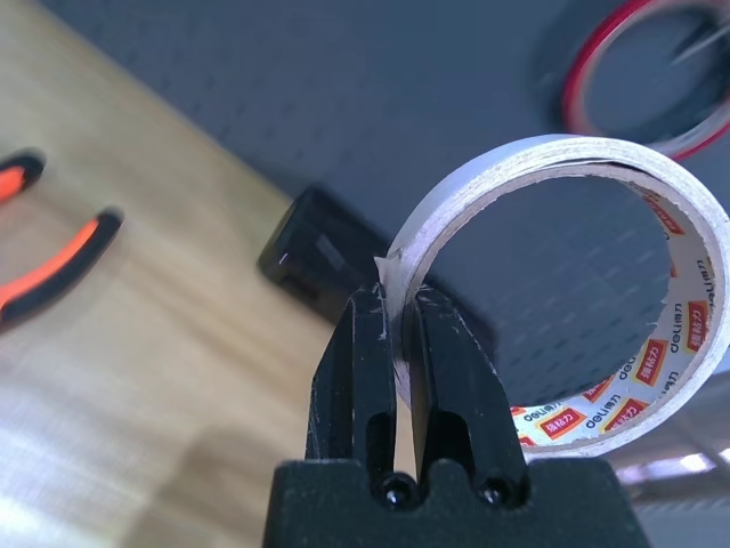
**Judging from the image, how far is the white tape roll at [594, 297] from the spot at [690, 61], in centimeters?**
~17.2 centimeters.

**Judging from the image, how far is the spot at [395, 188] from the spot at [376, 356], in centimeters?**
~24.1 centimeters.

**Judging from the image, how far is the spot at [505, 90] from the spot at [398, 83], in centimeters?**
~6.3 centimeters.

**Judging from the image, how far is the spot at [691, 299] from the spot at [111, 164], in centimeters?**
~28.5 centimeters.

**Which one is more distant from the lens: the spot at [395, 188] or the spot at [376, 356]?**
The spot at [395, 188].

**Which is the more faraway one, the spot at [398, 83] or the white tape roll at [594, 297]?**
The white tape roll at [594, 297].

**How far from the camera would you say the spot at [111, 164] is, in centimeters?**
~26.2 centimeters.

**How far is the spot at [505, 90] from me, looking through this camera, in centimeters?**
~26.0 centimeters.

